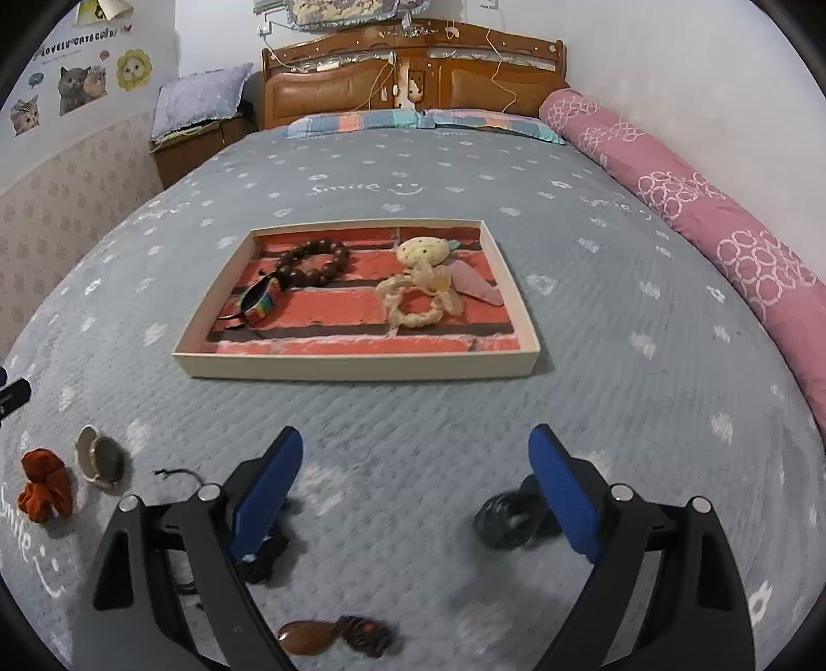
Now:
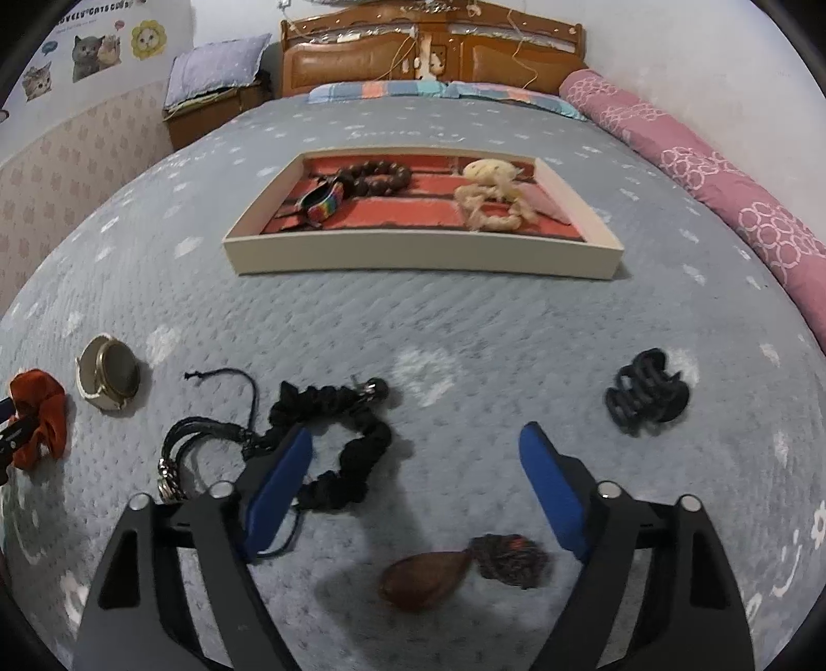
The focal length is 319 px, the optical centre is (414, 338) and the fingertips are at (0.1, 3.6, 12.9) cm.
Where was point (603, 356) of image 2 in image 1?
[493, 471]
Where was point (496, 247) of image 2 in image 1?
[397, 365]
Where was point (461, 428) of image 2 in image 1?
[345, 535]
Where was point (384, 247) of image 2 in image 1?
[297, 368]
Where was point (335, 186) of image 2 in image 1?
[271, 283]
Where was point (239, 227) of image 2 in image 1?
[187, 335]
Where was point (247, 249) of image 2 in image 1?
[193, 361]
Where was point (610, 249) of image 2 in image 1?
[520, 352]
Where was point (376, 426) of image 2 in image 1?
[282, 529]
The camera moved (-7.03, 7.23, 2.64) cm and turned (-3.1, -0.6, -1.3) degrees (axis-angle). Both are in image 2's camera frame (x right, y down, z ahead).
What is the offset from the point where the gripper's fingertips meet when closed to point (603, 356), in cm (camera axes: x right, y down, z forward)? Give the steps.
Match in image 1: (493, 471)
Lens distortion: too large to triangulate
Estimated depth ≈ 18.5 cm
Right of the camera ≈ 12.6 cm
Down from the camera ≈ 1.2 cm
Offset = (right, down, depth) − fingertips = (12.6, 1.2, 18.5) − (0.1, 3.6, 12.9) = (12.5, -2.4, 5.6) cm
Is that point where the fingertips would close? no
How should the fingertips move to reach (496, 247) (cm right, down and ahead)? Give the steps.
Match in image 1: (397, 365)
Lens distortion: small
Without the rotation = (397, 365) rotated by (3.1, 0.6, 1.3) degrees = (400, 347)
Parallax in y = 347 − 247 = 100 px
Pixels from centre = 347 − 338 = 9 px
Depth = (focal length × move down − pixels from centre × move ahead) ÷ parallax = (319 × 7.23 − 9 × 2.64) ÷ 100 = (2306.37 − 23.76) ÷ 100 = 2282.61 ÷ 100 = 22.8 cm
Right of the camera ≈ 6.3 cm
Down from the camera ≈ -6.9 cm
Offset = (right, down, depth) − fingertips = (6.3, -6.9, 22.8) − (0.1, 3.6, 12.9) = (6.2, -10.5, 9.9) cm
Is that point where the fingertips would close? no
